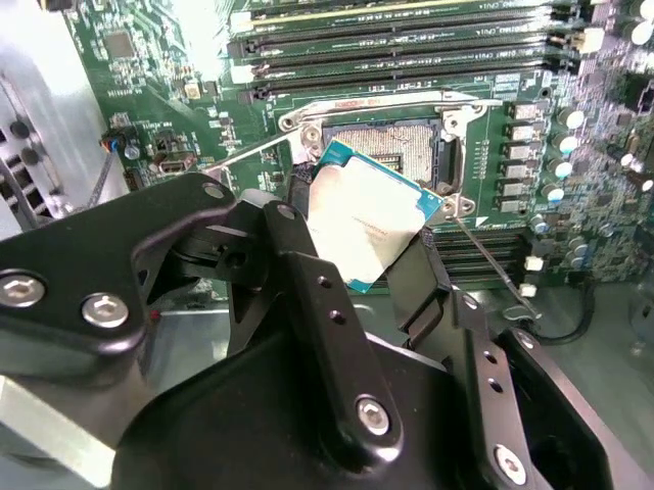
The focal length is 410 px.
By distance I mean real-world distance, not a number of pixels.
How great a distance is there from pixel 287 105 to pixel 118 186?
12.2cm

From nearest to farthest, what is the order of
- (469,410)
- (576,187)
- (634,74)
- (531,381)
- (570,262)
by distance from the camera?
(469,410)
(531,381)
(634,74)
(576,187)
(570,262)

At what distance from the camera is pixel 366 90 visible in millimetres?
194

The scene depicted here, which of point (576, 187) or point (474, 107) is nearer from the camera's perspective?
point (474, 107)

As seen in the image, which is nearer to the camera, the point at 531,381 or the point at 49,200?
the point at 531,381

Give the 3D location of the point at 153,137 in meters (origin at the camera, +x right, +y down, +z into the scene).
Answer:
(-0.091, -0.056, 0.213)

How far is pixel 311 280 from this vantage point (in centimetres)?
8.5

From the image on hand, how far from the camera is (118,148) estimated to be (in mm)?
215

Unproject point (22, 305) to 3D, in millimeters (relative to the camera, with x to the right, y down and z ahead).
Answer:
(-42, 9, 56)

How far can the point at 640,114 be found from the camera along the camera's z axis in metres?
0.19

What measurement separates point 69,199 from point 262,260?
0.679 ft

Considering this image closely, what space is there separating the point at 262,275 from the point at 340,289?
0.03m

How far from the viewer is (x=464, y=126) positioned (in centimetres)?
19.9

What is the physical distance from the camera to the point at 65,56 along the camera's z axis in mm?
205

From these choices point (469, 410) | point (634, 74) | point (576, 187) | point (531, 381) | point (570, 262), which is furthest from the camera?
point (570, 262)

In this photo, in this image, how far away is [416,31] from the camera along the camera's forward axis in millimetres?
178

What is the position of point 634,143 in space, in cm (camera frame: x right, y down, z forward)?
(15.5, -5.0, 20.1)

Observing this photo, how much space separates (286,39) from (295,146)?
0.164ft

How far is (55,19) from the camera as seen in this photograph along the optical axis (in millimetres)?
196

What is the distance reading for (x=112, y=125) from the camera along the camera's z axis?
211 mm

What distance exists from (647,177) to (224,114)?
219 mm

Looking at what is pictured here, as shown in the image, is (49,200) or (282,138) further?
(49,200)
